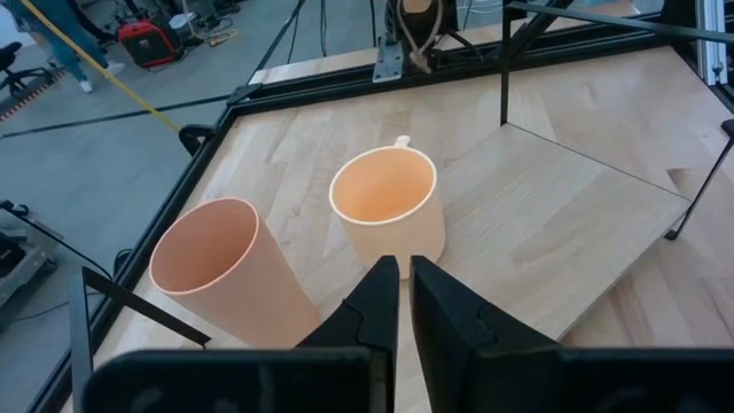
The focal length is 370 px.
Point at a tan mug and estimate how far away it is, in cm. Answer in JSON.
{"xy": [227, 233], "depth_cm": 27.4}
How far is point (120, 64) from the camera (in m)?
4.052
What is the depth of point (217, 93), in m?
2.945
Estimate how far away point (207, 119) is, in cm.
272.4
